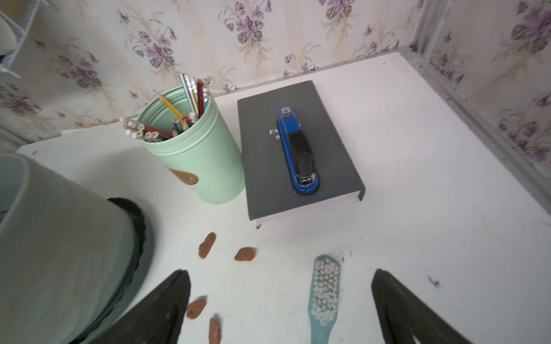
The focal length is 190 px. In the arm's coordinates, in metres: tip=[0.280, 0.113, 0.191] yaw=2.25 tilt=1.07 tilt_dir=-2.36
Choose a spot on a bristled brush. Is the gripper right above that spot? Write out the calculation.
Bristled brush: pixel (325, 286)
Where the gripper would land: (304, 300)
Offset right in the image ≈ 0.028 m
Offset up in the image ≈ 0.014 m
Image right, in the arm's axes = (cos(yaw), sin(yaw)) = (cos(2.25), sin(2.25)) = (-0.628, 0.778)
Image up, in the arm's axes = (-sin(yaw), cos(yaw)) = (-0.778, -0.628)
Move = offset right · image right + offset up · image up = 0.028 · (-0.628, 0.778) + 0.014 · (-0.778, -0.628) = (-0.028, 0.013) m
Goal = tip + move = (0.280, 0.113) + (-0.028, 0.013) = (0.252, 0.126) m
Length of the move = √((-0.028)² + 0.013²) = 0.031 m
Lined up (within 0.02 m)? 0.031 ≥ 0.02, so no
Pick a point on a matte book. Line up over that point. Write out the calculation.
Matte book: pixel (260, 167)
Where the gripper would land: (304, 300)
Offset right in the image ≈ -0.057 m
Offset up in the image ≈ 0.173 m
Image right, in the arm's axes = (cos(yaw), sin(yaw)) = (cos(2.25), sin(2.25)) = (-0.628, 0.778)
Image up, in the arm's axes = (-sin(yaw), cos(yaw)) = (-0.778, -0.628)
Move = offset right · image right + offset up · image up = -0.057 · (-0.628, 0.778) + 0.173 · (-0.778, -0.628) = (-0.099, -0.153) m
Goal = tip + move = (0.280, 0.113) + (-0.099, -0.153) = (0.181, -0.040) m
Length of the move = √((-0.099)² + (-0.153)²) = 0.182 m
Already lined up (within 0.02 m)? 0.182 ≥ 0.02, so no
